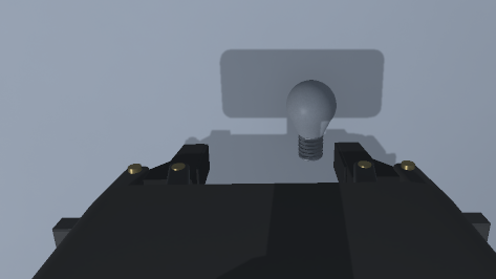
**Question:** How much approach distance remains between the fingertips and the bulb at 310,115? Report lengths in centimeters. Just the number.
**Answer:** 3.4

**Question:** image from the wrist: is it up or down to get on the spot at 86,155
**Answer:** down

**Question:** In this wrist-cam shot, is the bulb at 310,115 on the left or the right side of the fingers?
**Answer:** right

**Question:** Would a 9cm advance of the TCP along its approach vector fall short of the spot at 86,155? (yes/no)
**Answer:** No

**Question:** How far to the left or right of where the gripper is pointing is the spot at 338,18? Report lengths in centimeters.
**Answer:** 3.5 to the right

